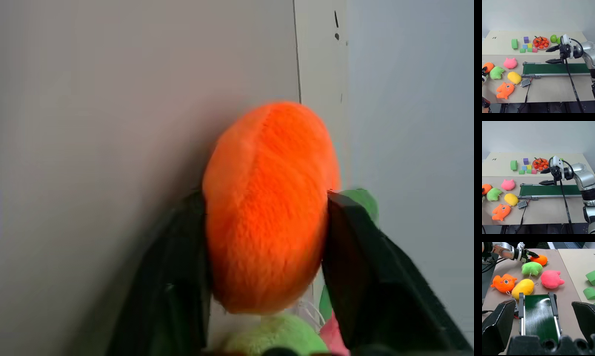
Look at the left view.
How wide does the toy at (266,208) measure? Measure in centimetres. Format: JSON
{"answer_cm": 3.3}

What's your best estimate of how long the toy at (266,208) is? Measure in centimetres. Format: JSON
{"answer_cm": 6.2}

